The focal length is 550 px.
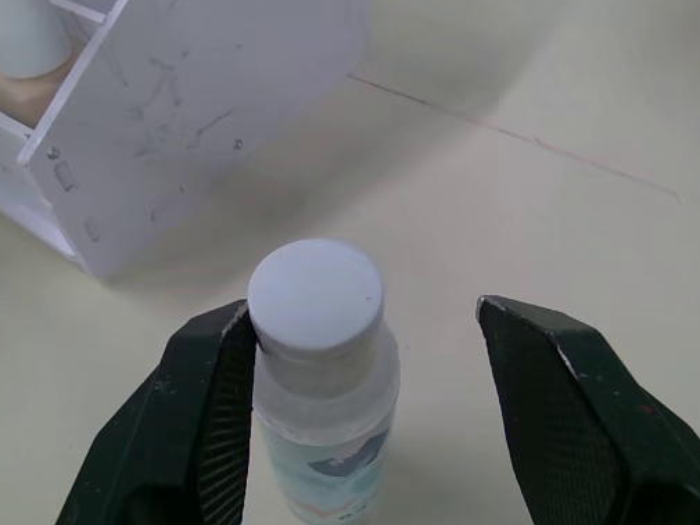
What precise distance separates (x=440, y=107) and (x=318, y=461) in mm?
217

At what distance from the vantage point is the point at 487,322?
0.11 metres

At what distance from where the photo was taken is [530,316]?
3.47 inches

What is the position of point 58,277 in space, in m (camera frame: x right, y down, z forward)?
(-0.119, 0.006, 0.216)

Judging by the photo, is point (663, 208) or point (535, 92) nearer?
point (663, 208)

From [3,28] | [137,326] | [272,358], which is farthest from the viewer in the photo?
[137,326]

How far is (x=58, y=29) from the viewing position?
16.8 cm

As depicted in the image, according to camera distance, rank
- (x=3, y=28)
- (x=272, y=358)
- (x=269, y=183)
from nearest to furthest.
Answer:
1. (x=272, y=358)
2. (x=3, y=28)
3. (x=269, y=183)

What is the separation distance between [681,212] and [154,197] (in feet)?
0.72

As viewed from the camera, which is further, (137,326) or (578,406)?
(137,326)

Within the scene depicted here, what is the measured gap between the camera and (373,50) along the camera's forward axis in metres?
0.32

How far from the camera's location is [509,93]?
0.946ft

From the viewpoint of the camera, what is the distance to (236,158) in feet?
0.82

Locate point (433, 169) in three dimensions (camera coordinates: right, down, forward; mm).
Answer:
(38, -43, 254)

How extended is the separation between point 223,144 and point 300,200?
4.2cm

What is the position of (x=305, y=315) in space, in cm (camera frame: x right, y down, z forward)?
(-0.7, 0.8, 8.8)

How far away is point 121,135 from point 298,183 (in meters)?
0.09

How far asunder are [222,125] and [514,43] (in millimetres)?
183

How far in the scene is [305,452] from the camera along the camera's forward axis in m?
0.10

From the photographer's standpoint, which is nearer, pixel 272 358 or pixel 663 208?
pixel 272 358

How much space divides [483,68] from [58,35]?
0.21m

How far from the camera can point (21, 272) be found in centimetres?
21.7

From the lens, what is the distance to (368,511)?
0.466ft
